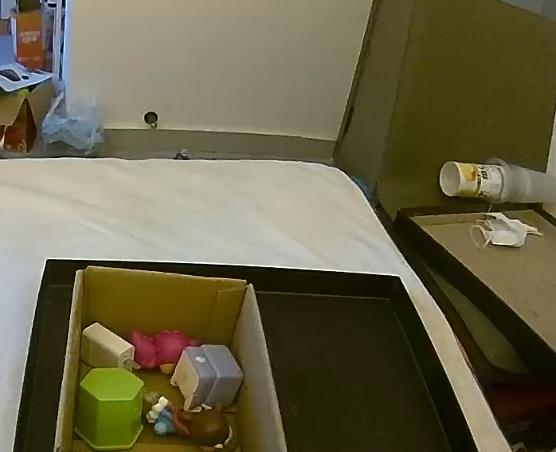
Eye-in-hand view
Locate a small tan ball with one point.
This photo doesn't show any small tan ball.
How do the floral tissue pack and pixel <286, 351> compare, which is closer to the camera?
I can't find the floral tissue pack in this picture.
Can you estimate how far pixel <428, 324> is from pixel <132, 233>? (in cm)
35.4 cm
Is pixel <189, 310> less than 100 cm away from where the picture was taken?
yep
depth of the white block at <103, 343>
(in cm)
46.5 cm
Which of pixel <370, 127> or the black tray at <356, 399> is the shorter distance from the camera?
the black tray at <356, 399>
Is there a green hexagonal container in this image?
yep
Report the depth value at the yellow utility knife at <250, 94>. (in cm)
No yellow utility knife in view, so I can't say.
At which pixel can you see a grey cube, and how far away, in cm?
<212, 376>, 45.2 cm
